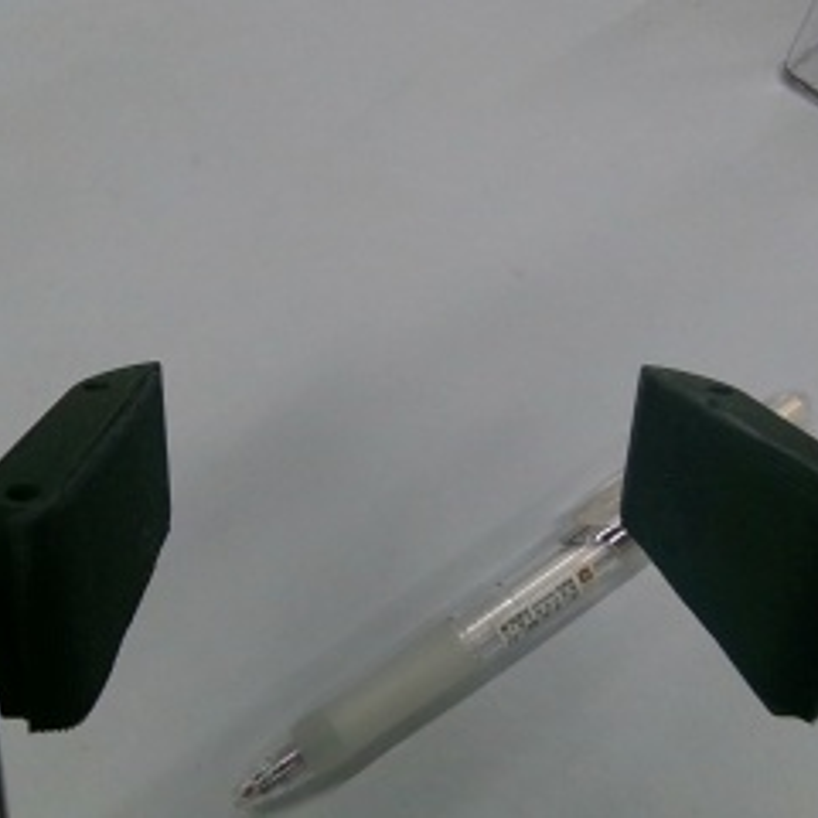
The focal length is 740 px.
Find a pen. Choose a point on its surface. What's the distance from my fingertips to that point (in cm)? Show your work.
Where the fingertips would meet: at (417, 422), depth ≈ 11.2 cm
Pen: at (482, 628), depth ≈ 15.4 cm
Ahead = object depth − fingertip depth = 15.4 − 11.2 = 4.2 cm
Right of the fingertips ≈ 1.7 cm
Down from the fingertips ≈ 4.4 cm
Straight-line distance = √(ahead² + right² + down²) = √(4.2² + 1.7² + 4.4²) = 6.3 cm
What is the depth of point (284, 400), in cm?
19.3
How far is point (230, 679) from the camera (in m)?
0.164
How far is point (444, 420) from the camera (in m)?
0.186
